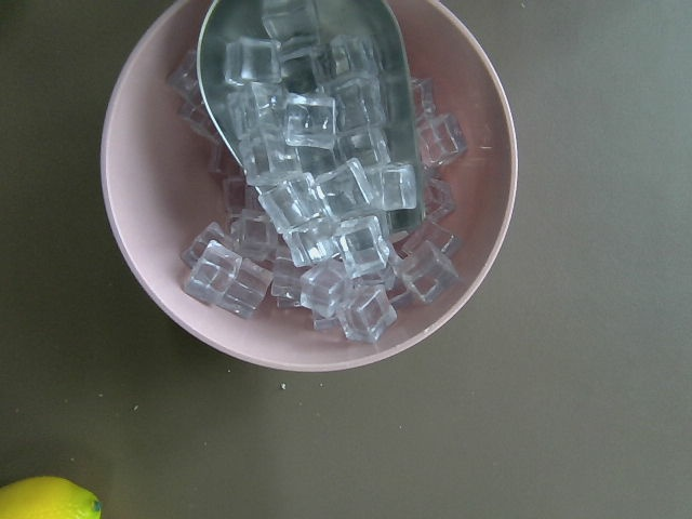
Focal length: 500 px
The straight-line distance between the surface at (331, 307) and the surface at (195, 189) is 0.116 meters.
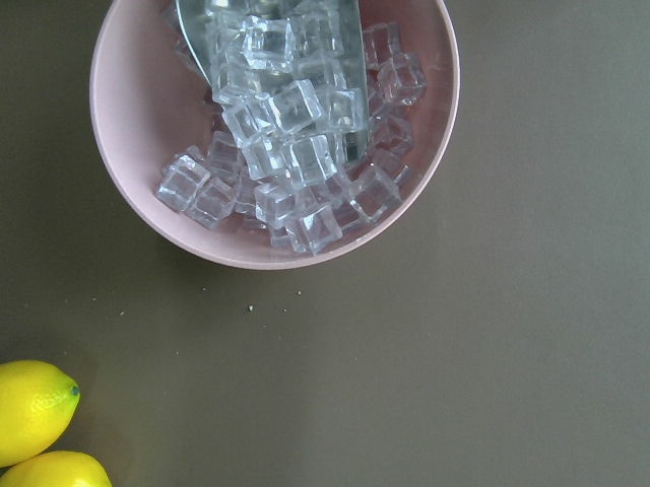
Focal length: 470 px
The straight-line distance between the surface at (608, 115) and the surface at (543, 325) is 0.154 meters.
